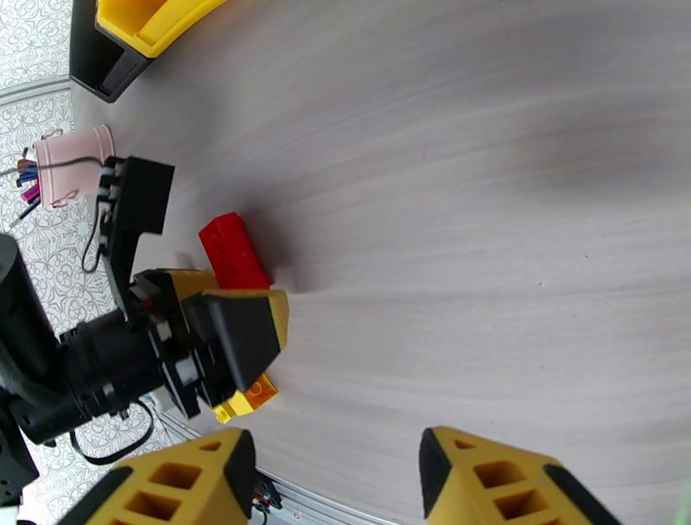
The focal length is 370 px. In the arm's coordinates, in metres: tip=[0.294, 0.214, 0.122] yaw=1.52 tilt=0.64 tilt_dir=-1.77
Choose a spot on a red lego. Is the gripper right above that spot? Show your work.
Red lego: at (236, 265)
Spot straight below the gripper: (480, 295)
Offset right in the picture ≈ -0.160 m
Offset up in the picture ≈ -0.013 m (as if seen from straight overhead; perspective puts the point's pixel above the landing spot)
Picture right, in the arm's axes = (cos(yaw), sin(yaw)) = (cos(1.52), sin(1.52)) = (0.051, 0.999)
Picture up, in the arm's axes = (-sin(yaw), cos(yaw)) = (-0.999, 0.051)
Move = offset right * picture right + offset up * picture up = -0.160 * (0.051, 0.999) + (-0.013) * (-0.999, 0.051) = (0.005, -0.161) m
New position = tip + move = (0.294, 0.214) + (0.005, -0.161) = (0.299, 0.053) m
Distance to move = sqrt(0.005^2 + (-0.161)^2) = 0.161 m
Lined up (within 0.02 m)? 0.161 >= 0.02, so no
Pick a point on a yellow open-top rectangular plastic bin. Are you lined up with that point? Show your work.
Yellow open-top rectangular plastic bin: at (147, 24)
Spot straight below the gripper: (480, 295)
Offset right in the picture ≈ -0.224 m
Offset up in the picture ≈ 0.175 m
Picture right, in the arm's axes = (cos(yaw), sin(yaw)) = (cos(1.52), sin(1.52)) = (0.051, 0.999)
Picture up, in the arm's axes = (-sin(yaw), cos(yaw)) = (-0.999, 0.051)
Move = offset right * picture right + offset up * picture up = -0.224 * (0.051, 0.999) + 0.175 * (-0.999, 0.051) = (-0.186, -0.215) m
New position = tip + move = (0.294, 0.214) + (-0.186, -0.215) = (0.108, -0.001) m
Distance to move = sqrt((-0.186)^2 + (-0.215)^2) = 0.284 m
Lined up (within 0.02 m)? 0.284 >= 0.02, so no
